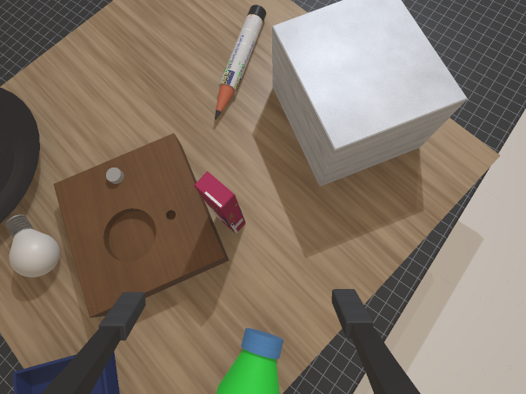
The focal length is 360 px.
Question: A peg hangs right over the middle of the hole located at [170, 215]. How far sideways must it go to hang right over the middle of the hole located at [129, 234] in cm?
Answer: Roughly 3.7 cm.

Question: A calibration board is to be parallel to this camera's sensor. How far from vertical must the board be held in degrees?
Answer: Roughly 75 degrees.

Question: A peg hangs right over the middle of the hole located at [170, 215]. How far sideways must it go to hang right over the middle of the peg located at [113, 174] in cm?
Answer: Roughly 6.2 cm.

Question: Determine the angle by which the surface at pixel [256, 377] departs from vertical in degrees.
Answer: Roughly 68 degrees.

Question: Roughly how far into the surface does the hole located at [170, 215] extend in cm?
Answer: Roughly 0.8 cm.

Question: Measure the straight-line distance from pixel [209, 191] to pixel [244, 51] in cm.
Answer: Roughly 18.6 cm.

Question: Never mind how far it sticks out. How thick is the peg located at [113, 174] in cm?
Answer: Roughly 1.3 cm.

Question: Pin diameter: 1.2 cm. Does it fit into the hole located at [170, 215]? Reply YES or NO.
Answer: NO.

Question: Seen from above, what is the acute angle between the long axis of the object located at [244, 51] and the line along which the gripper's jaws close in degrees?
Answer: Roughly 71 degrees.

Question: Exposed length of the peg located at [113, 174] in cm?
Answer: Roughly 0.7 cm.

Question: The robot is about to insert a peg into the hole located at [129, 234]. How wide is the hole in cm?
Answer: Roughly 4.5 cm.

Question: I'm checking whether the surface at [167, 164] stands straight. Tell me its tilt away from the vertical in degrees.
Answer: Roughly 90 degrees.

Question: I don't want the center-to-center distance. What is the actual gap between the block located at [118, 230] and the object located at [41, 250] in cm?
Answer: Roughly 1.6 cm.

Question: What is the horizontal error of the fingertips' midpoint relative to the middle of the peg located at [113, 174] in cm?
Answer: Roughly 15.6 cm.

